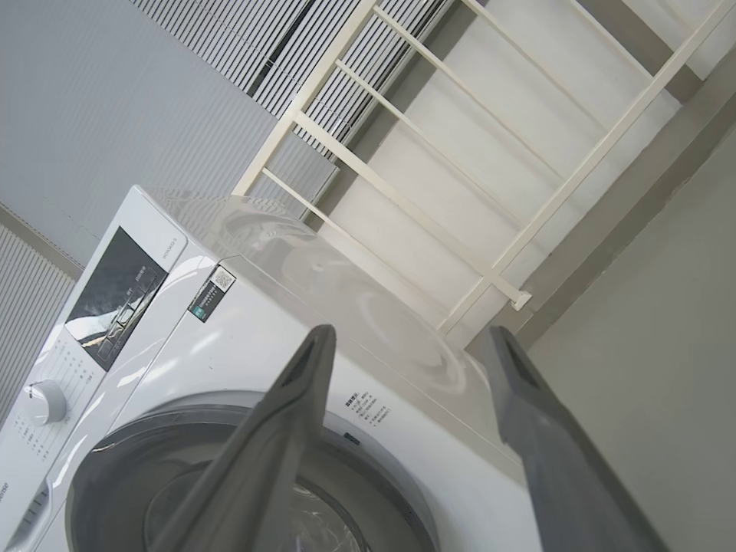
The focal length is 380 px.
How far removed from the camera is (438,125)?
1116 millimetres

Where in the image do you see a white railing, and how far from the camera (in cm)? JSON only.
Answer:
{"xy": [444, 145], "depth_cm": 112.5}

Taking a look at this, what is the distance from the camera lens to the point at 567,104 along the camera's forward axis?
3.478 ft

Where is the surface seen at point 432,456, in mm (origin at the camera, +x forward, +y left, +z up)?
(412, -70, -199)

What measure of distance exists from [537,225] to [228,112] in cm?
100.2

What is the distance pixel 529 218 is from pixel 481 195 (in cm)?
16.6

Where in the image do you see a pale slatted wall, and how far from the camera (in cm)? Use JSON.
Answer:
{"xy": [0, 114], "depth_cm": 123.5}

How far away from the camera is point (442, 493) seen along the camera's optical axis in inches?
16.57

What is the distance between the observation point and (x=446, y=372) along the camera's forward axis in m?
0.57

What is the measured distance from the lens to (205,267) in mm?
401

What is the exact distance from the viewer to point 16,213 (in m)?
1.33

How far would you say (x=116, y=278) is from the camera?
0.43m

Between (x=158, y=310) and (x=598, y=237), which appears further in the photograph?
(x=598, y=237)

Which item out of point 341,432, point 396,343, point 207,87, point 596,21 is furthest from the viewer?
point 207,87

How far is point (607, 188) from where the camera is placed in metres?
1.17

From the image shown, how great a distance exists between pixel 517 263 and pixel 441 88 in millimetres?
600

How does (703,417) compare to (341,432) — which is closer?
(341,432)

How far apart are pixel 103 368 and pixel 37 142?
4.068 feet

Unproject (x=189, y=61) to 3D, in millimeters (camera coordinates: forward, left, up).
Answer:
(1152, 534, 643)
